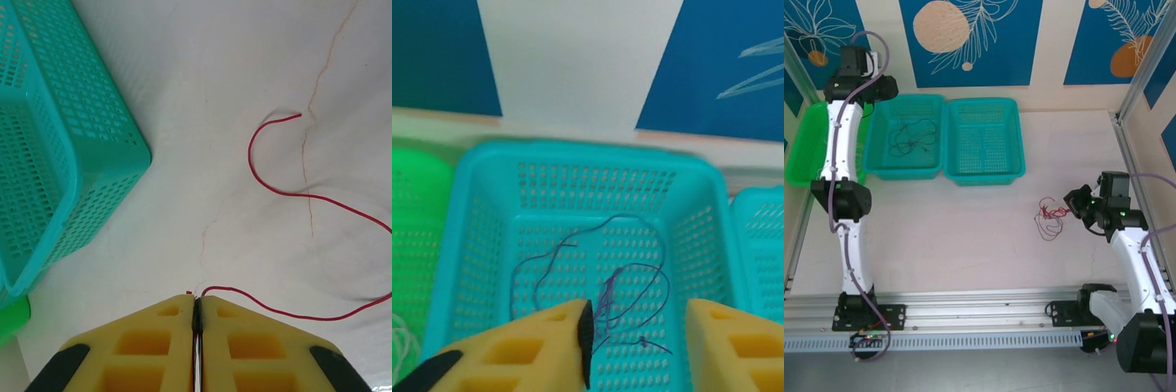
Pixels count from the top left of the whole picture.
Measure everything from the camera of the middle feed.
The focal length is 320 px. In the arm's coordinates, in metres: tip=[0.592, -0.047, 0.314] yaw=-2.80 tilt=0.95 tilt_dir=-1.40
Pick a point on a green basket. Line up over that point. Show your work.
Green basket: at (404, 188)
Where the gripper would land: (576, 348)
Gap right in the image ≈ -0.182 m
Gap up in the image ≈ 0.139 m
Image right, in the arm's axes = (cos(yaw), sin(yaw)) = (cos(-2.80), sin(-2.80)) = (-0.942, -0.335)
Image up, in the arm's axes = (-sin(yaw), cos(yaw)) = (0.335, -0.942)
Move = gap right × image right + gap up × image up = -0.182 × (-0.942, -0.335) + 0.139 × (0.335, -0.942) = (0.218, -0.070) m
Target = tip + move = (0.592, -0.047) + (0.218, -0.070) = (0.810, -0.117) m
Distance to move = √(0.218² + (-0.070)²) = 0.229 m
Already lined up (within 0.02 m)? 0.229 ≥ 0.02, so no
